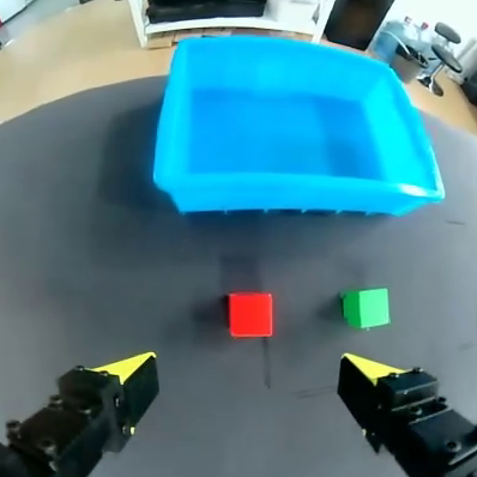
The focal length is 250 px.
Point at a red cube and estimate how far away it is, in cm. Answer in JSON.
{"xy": [251, 313], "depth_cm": 17.5}
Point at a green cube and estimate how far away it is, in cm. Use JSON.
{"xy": [364, 308], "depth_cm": 18.4}
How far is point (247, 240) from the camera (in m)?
0.213
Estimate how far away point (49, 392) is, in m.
0.174
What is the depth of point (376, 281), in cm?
21.8
